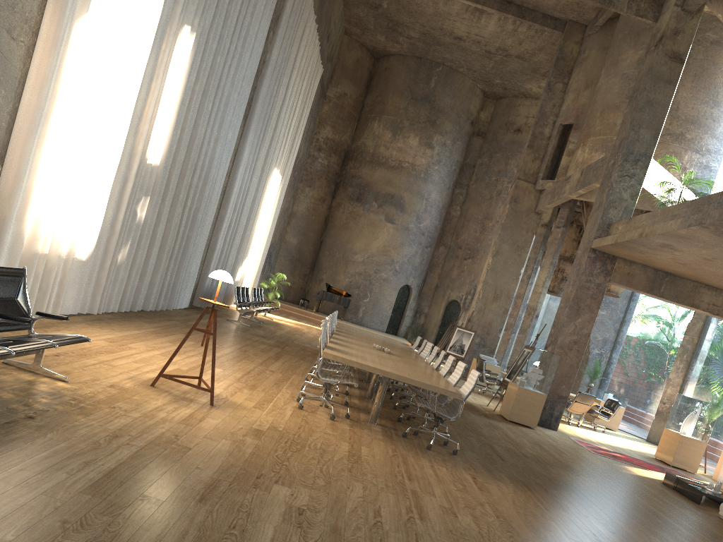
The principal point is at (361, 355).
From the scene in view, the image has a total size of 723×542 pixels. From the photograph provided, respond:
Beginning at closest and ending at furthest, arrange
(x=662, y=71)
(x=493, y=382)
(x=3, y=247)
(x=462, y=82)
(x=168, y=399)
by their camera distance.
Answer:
(x=168, y=399) → (x=3, y=247) → (x=662, y=71) → (x=493, y=382) → (x=462, y=82)

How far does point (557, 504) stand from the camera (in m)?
6.46

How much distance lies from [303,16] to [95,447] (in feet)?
50.5

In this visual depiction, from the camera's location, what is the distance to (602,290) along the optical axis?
12901 mm

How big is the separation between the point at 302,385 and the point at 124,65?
14.7ft

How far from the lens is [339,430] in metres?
6.70

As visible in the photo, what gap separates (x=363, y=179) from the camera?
26208mm

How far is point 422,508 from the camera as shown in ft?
16.1

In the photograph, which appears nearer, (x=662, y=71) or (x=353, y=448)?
(x=353, y=448)

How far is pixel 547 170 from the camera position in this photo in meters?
19.6

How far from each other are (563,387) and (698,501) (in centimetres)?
408

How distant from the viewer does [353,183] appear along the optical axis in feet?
86.9

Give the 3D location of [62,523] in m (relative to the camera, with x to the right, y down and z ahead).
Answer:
(-1.41, 0.79, 2.92)

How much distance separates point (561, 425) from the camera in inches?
582

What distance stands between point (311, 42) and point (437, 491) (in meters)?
16.7

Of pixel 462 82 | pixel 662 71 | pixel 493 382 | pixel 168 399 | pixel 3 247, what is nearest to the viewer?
pixel 168 399

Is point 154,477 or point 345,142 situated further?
point 345,142

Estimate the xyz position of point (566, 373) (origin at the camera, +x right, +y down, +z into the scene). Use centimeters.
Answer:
(432, 40, 1306)

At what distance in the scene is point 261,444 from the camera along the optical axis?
5.27 metres

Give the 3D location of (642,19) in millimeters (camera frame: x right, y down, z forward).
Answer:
(5900, -7056, 13044)

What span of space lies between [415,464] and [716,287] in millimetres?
9736

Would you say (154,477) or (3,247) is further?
(3,247)

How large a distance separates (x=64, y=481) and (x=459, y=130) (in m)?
25.8
